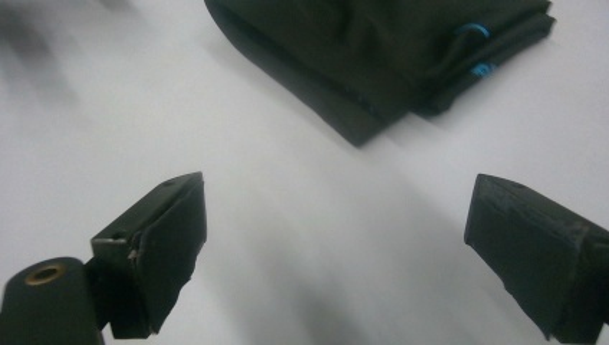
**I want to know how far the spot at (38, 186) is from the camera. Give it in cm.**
about 18 centimetres

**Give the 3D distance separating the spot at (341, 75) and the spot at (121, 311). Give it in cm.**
about 16 centimetres

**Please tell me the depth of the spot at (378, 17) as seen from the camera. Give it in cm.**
about 22 centimetres

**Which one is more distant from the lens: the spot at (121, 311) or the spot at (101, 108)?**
the spot at (101, 108)

